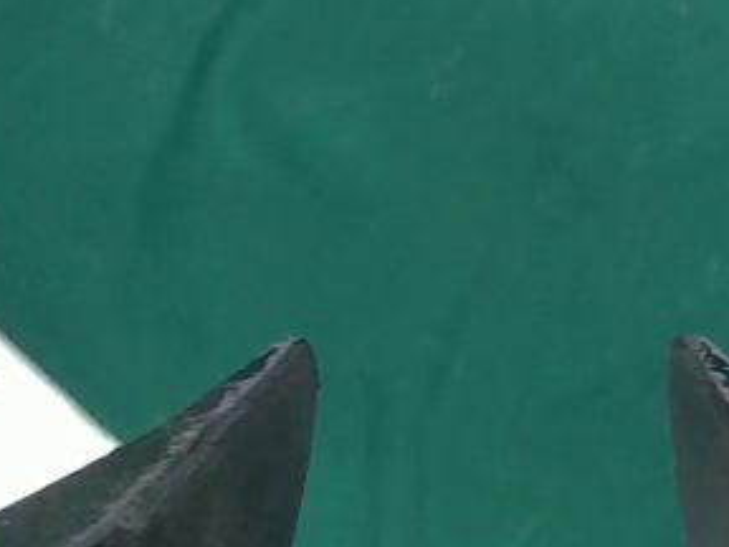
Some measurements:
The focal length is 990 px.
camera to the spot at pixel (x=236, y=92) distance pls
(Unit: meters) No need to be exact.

0.26 m

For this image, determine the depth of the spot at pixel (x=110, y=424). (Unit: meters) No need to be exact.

0.28 m

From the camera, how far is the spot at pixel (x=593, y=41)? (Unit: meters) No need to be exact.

0.27 m

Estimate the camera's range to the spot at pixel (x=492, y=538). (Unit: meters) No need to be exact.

0.31 m

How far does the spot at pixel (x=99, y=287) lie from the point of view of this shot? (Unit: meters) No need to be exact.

0.27 m

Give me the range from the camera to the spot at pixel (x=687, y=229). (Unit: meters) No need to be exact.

0.29 m

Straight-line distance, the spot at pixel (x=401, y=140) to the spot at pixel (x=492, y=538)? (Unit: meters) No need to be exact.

0.13 m

